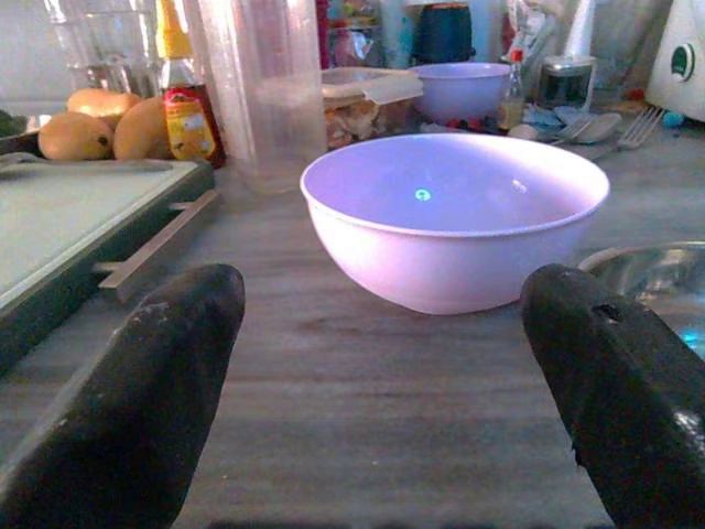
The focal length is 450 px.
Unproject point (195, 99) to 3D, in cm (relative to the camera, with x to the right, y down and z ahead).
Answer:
(-14.9, -15.1, 40.9)

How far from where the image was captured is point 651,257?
0.676ft

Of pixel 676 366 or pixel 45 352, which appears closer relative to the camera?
pixel 676 366

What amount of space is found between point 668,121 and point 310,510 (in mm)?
544

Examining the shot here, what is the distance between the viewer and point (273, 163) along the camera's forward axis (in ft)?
1.180

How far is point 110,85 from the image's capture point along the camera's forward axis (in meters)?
0.568

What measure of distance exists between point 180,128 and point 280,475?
1.188 feet

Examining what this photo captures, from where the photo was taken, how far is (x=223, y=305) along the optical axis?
0.087 meters

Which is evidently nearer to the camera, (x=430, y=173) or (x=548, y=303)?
(x=548, y=303)

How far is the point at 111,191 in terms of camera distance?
34.0 centimetres

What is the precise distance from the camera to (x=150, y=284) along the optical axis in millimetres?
248

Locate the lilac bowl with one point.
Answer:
(452, 220)

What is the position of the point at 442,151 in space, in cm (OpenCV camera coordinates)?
(5.1, -6.7, 26.8)

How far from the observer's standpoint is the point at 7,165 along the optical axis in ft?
1.279

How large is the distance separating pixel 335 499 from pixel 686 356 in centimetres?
11.1

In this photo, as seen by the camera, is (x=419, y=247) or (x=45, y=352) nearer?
(x=419, y=247)

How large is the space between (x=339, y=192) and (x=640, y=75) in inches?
22.41

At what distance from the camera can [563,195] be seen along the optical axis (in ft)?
0.714
